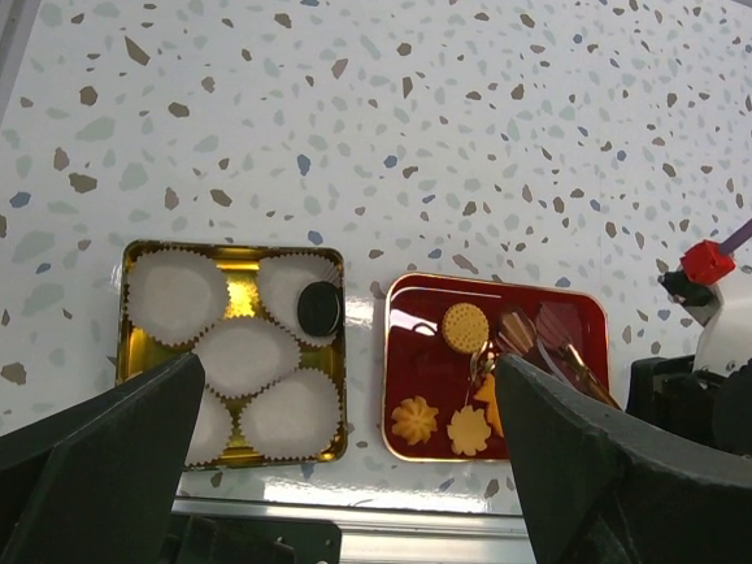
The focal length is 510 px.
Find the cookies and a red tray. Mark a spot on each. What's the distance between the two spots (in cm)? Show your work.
Cookies: at (466, 328), depth ~ 48.4 cm
Red tray: at (440, 394), depth ~ 47.2 cm
Gap in the image plane ~ 6.6 cm
Depth gap = 48.4 - 47.2 = 1.2 cm
Straight-line distance = sqrt(gap in the image plane**2 + depth gap**2) = sqrt(6.6**2 + 1.2**2) = 6.7 cm
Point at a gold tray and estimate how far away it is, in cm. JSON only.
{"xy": [247, 296], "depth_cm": 42.1}
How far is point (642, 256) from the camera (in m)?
0.579
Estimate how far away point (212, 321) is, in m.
0.409
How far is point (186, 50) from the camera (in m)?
0.477
